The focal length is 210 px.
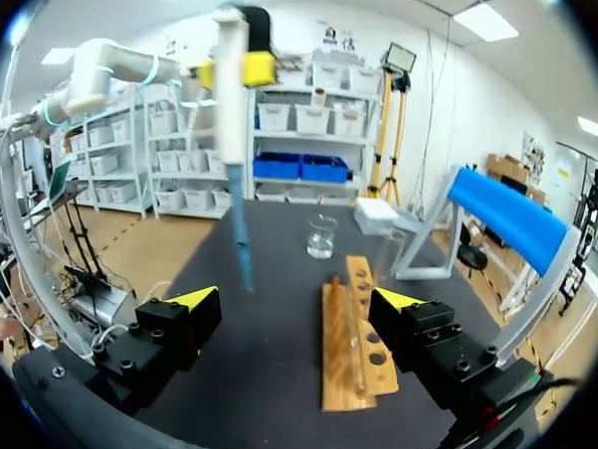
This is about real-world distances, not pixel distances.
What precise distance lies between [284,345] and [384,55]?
1880 millimetres

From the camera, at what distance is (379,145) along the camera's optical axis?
1647mm

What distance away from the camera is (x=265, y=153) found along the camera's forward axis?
7.123ft

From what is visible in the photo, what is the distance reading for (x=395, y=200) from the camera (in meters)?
2.430

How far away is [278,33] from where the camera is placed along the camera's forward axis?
1.632 m

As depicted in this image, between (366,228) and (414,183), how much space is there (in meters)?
2.275

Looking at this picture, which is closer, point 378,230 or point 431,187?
point 378,230

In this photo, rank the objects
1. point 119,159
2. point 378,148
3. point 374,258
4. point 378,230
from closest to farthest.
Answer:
point 374,258 < point 378,230 < point 378,148 < point 119,159

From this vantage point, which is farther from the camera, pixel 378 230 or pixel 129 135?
pixel 129 135

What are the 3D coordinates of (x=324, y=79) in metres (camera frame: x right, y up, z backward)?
(0.222, 1.249, -1.512)

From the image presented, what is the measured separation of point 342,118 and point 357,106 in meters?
0.195

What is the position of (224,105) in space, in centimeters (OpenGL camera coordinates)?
(-5.4, 8.6, -13.0)

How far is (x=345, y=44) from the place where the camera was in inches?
66.24

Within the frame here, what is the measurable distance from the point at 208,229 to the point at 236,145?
209.2 cm

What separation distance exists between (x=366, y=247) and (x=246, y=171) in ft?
5.169

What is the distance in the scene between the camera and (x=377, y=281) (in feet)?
0.697

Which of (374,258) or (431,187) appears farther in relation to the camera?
(431,187)

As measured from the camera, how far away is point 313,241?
48.0 cm

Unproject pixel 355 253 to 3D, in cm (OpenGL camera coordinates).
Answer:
(14.2, -7.3, -52.2)

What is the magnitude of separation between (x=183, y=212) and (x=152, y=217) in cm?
50.6

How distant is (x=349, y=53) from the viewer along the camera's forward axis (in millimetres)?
1734

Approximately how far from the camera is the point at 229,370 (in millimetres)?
232

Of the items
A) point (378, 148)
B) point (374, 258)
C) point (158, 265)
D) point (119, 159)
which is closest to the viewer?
point (374, 258)
